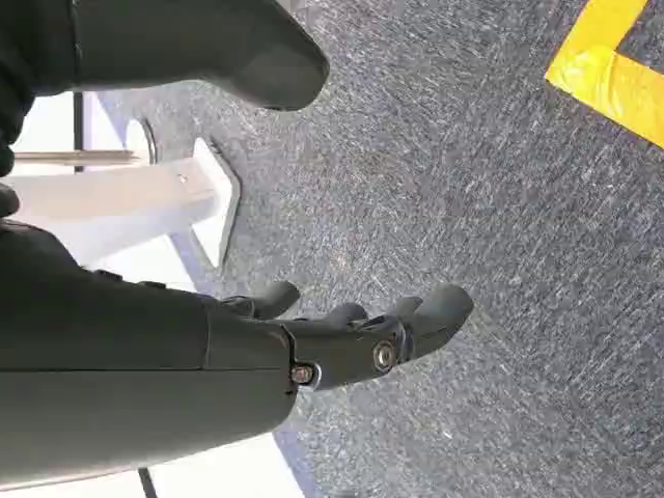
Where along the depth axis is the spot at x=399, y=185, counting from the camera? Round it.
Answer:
78 centimetres
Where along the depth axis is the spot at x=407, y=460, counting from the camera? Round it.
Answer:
90 centimetres
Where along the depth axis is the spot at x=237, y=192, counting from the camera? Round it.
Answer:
124 centimetres
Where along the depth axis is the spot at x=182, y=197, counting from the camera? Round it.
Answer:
124 centimetres
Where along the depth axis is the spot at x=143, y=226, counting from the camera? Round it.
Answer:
120 centimetres
